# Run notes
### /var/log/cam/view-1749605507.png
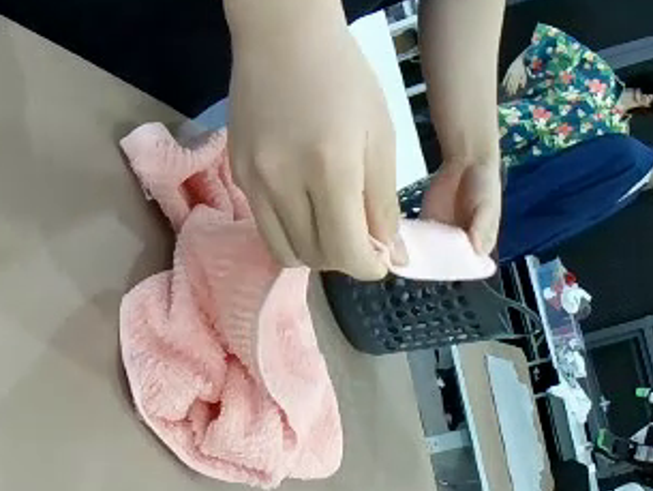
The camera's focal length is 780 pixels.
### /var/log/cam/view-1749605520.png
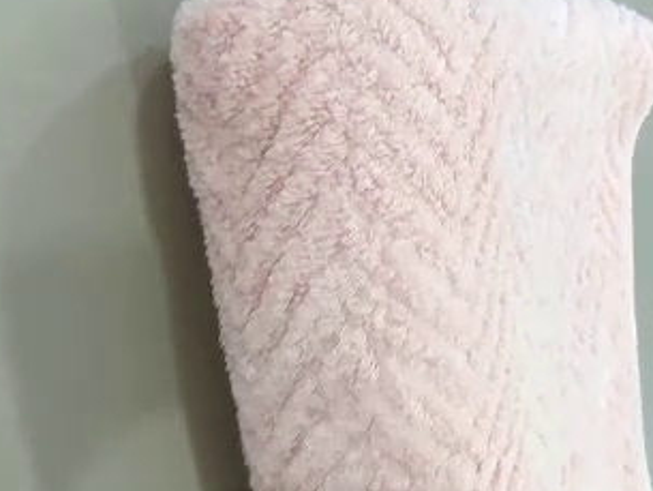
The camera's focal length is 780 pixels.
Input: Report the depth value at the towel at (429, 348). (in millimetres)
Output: 159 mm.
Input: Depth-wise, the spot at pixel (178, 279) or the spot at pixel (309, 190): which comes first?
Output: The spot at pixel (309, 190).
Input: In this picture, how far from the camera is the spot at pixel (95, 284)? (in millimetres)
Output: 171 mm.
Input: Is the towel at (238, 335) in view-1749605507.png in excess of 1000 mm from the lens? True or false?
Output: False.
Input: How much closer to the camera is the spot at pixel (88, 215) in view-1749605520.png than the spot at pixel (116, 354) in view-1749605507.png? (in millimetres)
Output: 399 mm.
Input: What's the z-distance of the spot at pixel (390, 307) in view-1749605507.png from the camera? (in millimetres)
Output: 1025 mm.
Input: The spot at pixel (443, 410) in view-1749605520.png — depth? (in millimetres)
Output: 161 mm.
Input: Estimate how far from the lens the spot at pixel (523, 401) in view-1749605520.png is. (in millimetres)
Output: 182 mm.
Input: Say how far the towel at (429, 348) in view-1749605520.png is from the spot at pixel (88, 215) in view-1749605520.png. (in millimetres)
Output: 81 mm.
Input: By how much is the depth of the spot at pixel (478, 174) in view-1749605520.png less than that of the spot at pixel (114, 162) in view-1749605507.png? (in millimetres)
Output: 480 mm.
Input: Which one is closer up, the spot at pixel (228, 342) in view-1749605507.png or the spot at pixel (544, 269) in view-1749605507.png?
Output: The spot at pixel (228, 342) in view-1749605507.png.
